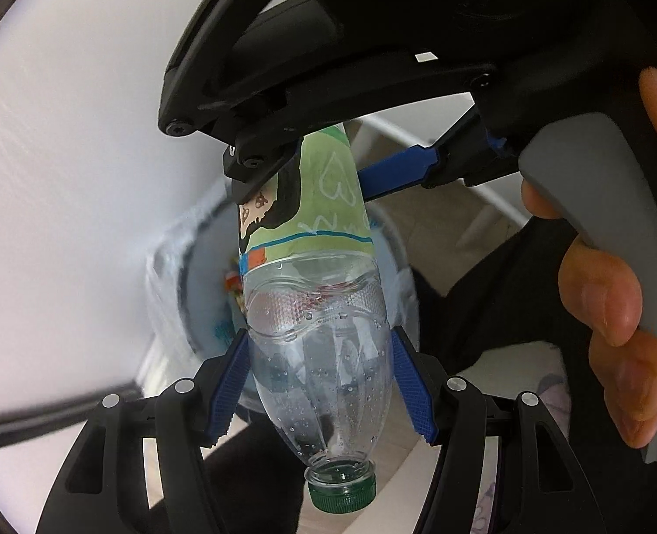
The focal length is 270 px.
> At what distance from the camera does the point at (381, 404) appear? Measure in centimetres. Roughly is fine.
about 10 centimetres
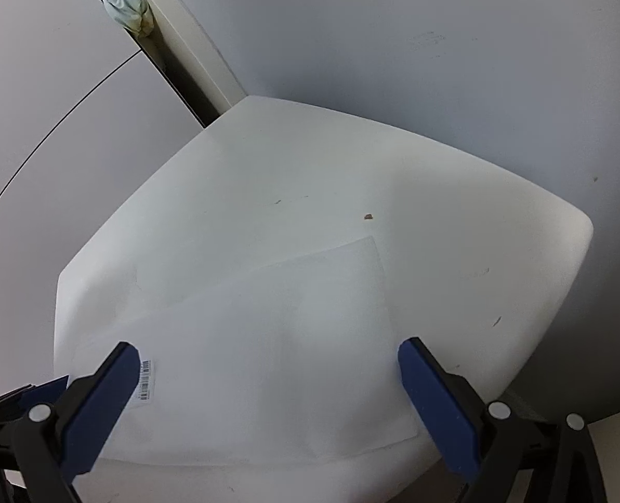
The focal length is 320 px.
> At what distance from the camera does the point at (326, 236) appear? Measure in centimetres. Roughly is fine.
about 22 centimetres
